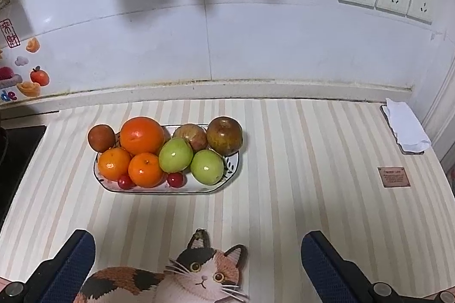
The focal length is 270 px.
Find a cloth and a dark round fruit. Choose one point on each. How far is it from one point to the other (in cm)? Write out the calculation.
Cloth: at (408, 131), depth: about 47.0 cm
Dark round fruit: at (102, 137), depth: about 47.7 cm
Gap in the image plane: about 66.6 cm
Depth gap = 47.7 - 47.0 = 0.7 cm
Straight-line distance = sqrt(gap in the image plane^2 + depth gap^2) = sqrt(66.6^2 + 0.7^2) = 66.6 cm
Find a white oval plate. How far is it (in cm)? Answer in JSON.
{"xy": [193, 187], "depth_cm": 46.0}
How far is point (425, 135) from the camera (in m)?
0.450
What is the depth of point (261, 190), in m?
0.456
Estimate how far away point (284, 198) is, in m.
0.441
